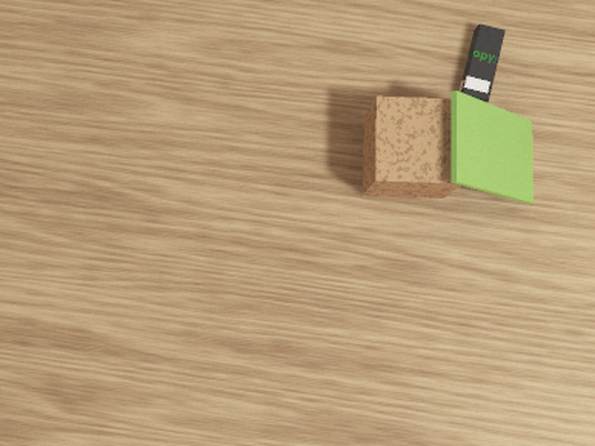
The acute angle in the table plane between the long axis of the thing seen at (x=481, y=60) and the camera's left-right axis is 75°.
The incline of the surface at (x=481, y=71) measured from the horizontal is 0°.
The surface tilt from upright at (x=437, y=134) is 90°.
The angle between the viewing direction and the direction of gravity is 10°.
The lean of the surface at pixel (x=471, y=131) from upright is 48°.
